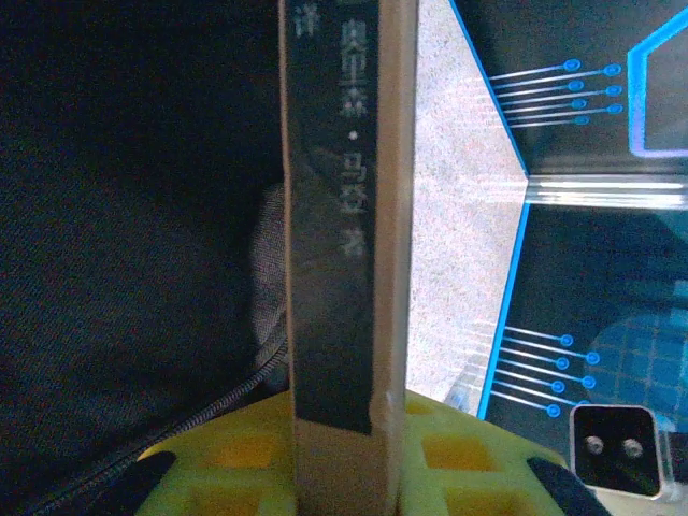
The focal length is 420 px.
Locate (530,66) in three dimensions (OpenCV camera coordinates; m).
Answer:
(0.224, -0.230, 0.498)

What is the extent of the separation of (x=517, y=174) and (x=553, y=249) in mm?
158

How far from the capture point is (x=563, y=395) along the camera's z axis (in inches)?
25.07

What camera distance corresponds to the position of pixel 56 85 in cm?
12.9

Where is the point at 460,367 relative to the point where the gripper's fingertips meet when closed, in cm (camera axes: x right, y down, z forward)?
(15.1, 10.9, 45.1)

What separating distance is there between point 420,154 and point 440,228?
9.0cm

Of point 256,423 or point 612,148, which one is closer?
point 256,423

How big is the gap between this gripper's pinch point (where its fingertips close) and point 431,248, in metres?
0.356

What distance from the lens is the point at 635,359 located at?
60.1 centimetres

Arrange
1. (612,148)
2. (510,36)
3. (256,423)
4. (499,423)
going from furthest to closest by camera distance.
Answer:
(499,423) → (612,148) → (510,36) → (256,423)

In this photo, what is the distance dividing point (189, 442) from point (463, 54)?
47.7 centimetres

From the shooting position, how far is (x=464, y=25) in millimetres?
469

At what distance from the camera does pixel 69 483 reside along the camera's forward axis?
0.439 feet

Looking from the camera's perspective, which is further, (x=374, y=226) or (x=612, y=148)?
(x=612, y=148)

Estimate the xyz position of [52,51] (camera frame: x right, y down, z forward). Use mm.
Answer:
(-91, -64, 129)

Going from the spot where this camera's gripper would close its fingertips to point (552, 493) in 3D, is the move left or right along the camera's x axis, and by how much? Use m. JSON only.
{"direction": "right", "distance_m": 0.026}

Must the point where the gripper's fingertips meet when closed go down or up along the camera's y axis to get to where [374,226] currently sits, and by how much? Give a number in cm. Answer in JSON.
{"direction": "up", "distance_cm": 3.7}

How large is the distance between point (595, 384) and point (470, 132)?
0.427 m

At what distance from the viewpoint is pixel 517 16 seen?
43.7cm

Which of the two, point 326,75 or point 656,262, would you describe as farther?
point 656,262

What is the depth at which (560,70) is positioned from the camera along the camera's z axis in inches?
19.29

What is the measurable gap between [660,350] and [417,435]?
2.252ft

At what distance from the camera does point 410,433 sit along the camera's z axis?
0.070 metres

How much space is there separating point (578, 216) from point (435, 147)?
1.379 feet

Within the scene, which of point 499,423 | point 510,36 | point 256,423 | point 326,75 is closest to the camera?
point 326,75

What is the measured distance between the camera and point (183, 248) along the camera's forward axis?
0.555 feet

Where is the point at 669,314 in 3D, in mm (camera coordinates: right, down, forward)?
(468, 82, 595)
